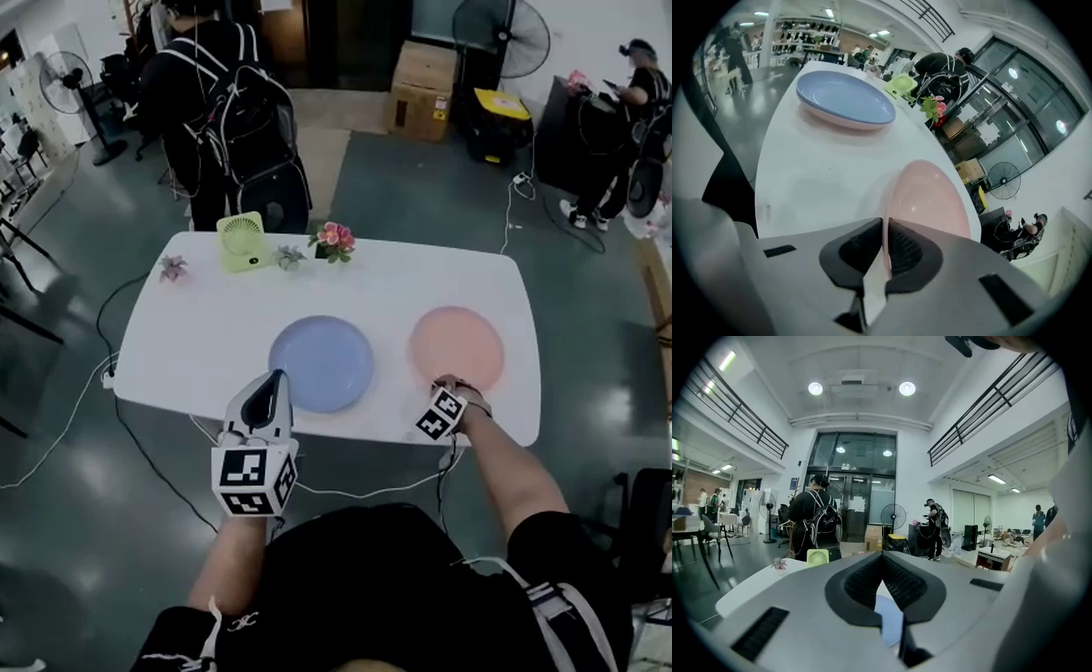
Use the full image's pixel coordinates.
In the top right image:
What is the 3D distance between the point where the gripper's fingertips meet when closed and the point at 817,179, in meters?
0.118

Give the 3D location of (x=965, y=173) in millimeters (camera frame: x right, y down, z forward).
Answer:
(1827, 69, 1927)

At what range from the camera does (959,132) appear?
268.1 centimetres

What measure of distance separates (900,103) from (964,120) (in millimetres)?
3390

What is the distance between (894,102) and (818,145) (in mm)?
437

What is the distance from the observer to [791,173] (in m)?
0.129

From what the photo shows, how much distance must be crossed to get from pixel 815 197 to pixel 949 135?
12.706 ft

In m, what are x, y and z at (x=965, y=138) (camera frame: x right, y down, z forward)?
(2.489, -1.010, 2.542)

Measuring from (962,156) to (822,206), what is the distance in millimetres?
3610

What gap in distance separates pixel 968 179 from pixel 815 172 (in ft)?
8.640

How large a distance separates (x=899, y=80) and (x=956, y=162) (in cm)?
328.3

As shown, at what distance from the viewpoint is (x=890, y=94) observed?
48.4 cm

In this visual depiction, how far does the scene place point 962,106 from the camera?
2.413 meters

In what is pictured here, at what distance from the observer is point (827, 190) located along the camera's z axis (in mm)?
148

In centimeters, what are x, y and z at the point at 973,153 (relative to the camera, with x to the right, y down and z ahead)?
(263.4, -49.3, 235.3)

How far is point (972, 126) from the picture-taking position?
230.1 cm

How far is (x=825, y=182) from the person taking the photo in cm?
15.1

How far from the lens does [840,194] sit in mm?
155

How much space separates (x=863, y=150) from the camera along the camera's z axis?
21.3 centimetres

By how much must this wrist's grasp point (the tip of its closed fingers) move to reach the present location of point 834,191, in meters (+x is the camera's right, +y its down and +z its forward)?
(-0.076, -0.018, 0.046)
